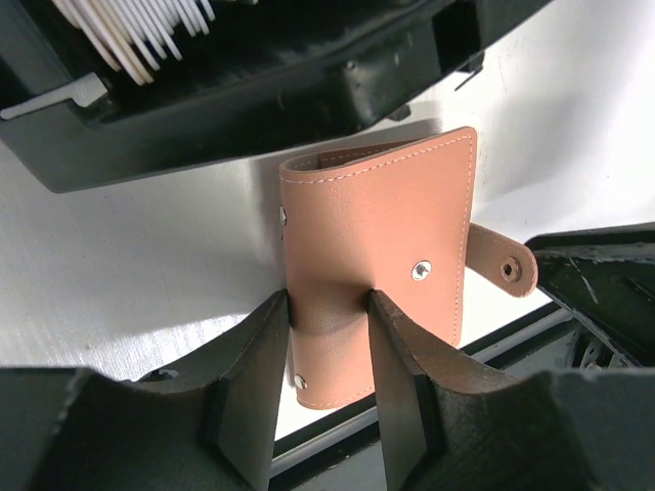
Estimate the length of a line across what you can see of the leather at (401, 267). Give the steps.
True span ≈ 8.7 cm
Edge pixels: (287, 287), (522, 246)
Span in the image = √((522 − 287)² + (287 − 246)²) = 239 px
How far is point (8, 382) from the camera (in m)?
0.033
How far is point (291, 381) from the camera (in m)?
0.172
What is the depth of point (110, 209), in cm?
10.9
